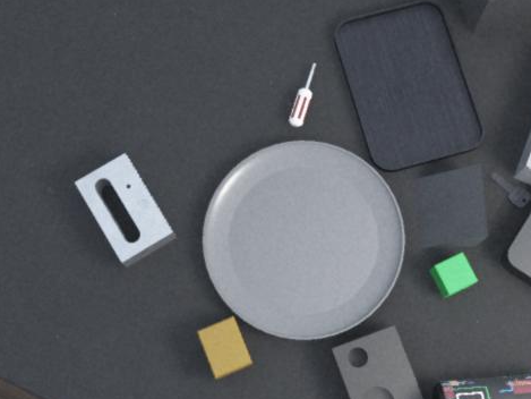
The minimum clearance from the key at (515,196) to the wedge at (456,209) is 2.2 centimetres.
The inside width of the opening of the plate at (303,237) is 20.3 centimetres.
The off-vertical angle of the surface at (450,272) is 90°.
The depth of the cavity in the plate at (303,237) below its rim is 1.2 centimetres.
